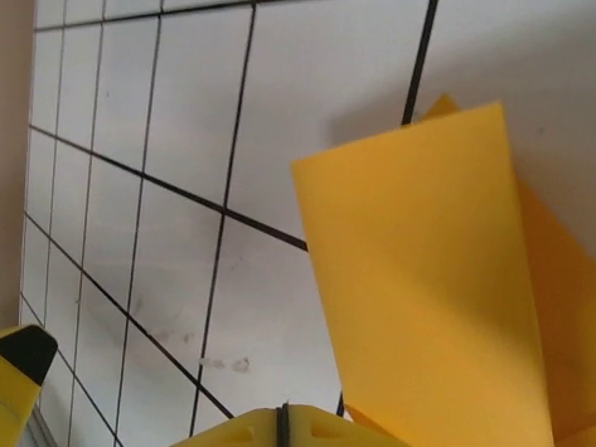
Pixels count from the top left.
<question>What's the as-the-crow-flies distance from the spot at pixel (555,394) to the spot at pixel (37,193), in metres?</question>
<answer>0.527 m</answer>
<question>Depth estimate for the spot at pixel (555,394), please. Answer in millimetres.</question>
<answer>134 mm</answer>
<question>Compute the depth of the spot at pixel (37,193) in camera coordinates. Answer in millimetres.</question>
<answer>521 mm</answer>
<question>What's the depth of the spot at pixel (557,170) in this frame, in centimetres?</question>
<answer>13.6 cm</answer>
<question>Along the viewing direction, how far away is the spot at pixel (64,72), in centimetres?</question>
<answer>45.1 cm</answer>
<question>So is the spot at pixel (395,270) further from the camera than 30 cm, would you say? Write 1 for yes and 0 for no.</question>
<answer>0</answer>
